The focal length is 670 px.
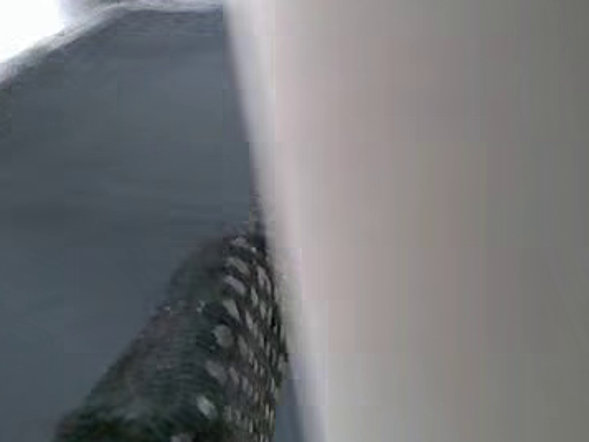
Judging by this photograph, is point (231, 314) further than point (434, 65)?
Yes

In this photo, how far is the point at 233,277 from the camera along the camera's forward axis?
76mm

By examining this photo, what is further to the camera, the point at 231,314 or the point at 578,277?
the point at 231,314

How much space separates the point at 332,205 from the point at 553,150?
0.019 metres

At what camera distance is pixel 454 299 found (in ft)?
0.169

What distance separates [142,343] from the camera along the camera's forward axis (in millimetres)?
69

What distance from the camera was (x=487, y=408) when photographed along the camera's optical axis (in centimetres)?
5.6

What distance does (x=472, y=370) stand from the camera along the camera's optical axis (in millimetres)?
55

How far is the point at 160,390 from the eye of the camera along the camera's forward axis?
6.3 centimetres

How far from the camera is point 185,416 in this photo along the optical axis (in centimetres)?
6.2

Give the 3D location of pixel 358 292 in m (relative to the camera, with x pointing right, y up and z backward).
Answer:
(0.006, -0.006, -0.057)

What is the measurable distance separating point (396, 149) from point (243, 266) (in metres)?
0.034

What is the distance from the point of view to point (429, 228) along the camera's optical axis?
4.9 centimetres

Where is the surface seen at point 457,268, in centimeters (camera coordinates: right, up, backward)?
(1.3, -0.4, -5.0)

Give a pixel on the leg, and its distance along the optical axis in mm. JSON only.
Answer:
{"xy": [545, 203], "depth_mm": 44}
